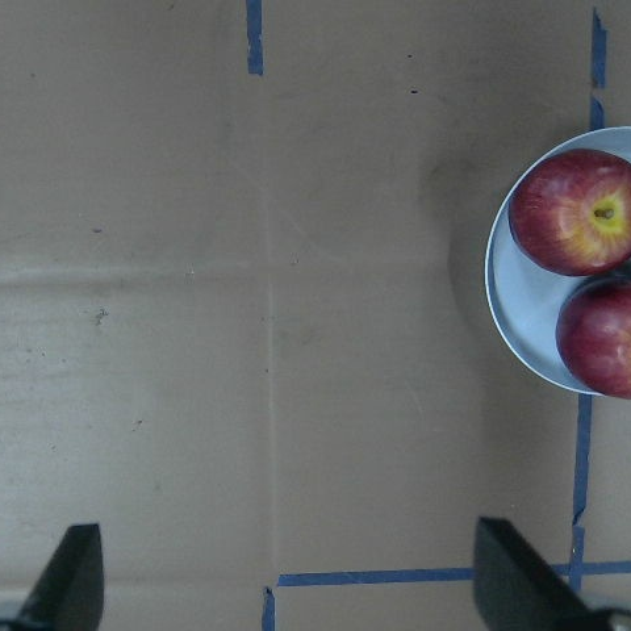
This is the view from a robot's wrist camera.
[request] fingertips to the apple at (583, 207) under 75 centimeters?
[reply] yes
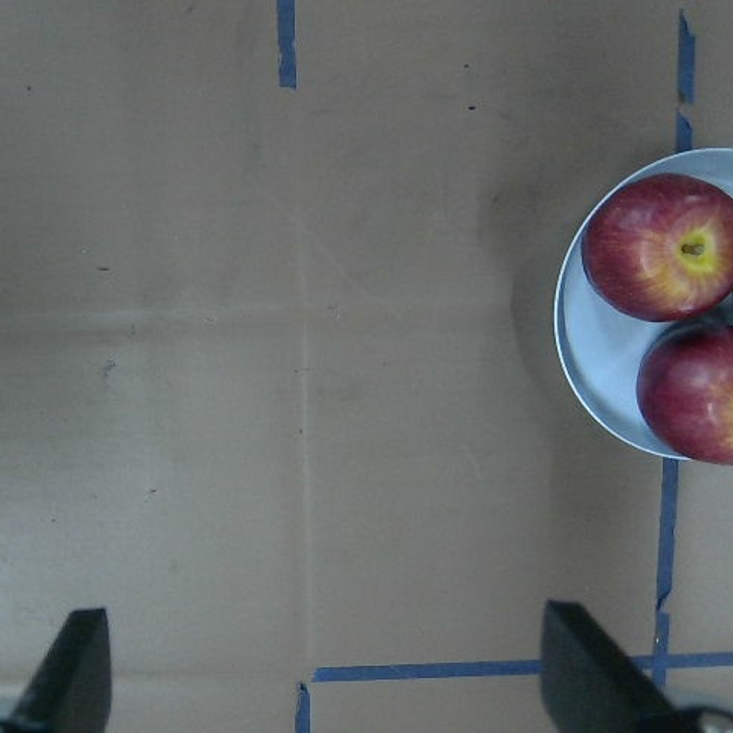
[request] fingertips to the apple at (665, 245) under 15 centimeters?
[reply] no
